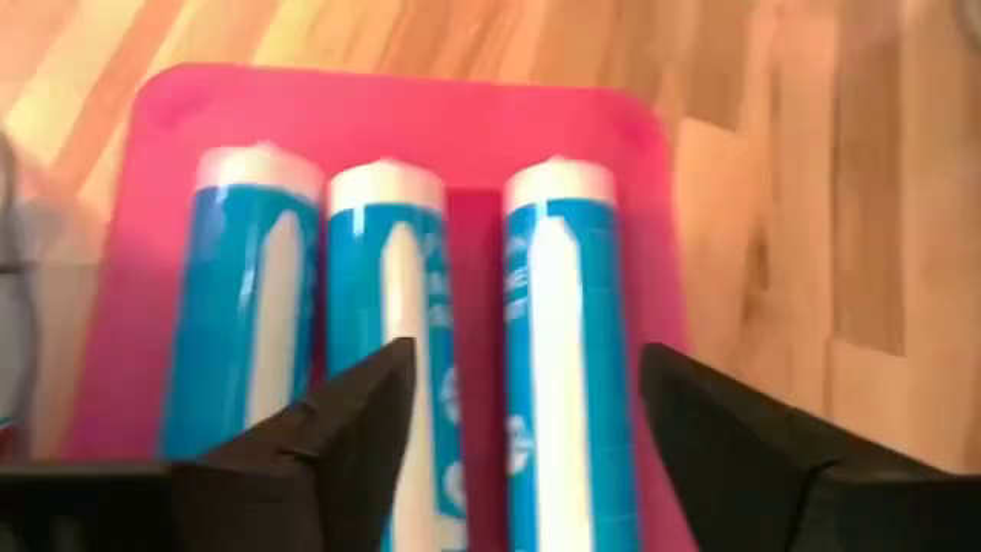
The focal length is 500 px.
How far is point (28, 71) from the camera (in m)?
0.235
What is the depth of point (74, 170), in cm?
22.4
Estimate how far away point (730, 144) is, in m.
0.275
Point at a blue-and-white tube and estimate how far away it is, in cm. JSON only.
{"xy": [570, 483], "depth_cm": 16.6}
